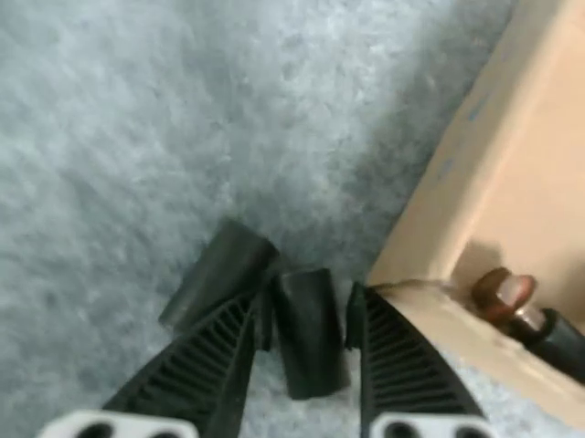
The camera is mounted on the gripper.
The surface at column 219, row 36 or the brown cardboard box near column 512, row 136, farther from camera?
the surface at column 219, row 36
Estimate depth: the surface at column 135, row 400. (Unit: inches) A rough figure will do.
roughly 3 inches
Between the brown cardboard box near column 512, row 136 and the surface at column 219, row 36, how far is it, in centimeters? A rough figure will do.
roughly 10 centimeters
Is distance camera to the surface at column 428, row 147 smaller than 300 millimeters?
yes
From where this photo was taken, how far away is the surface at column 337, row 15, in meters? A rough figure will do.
roughly 0.16 meters
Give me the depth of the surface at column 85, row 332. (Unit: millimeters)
roughly 116 millimeters
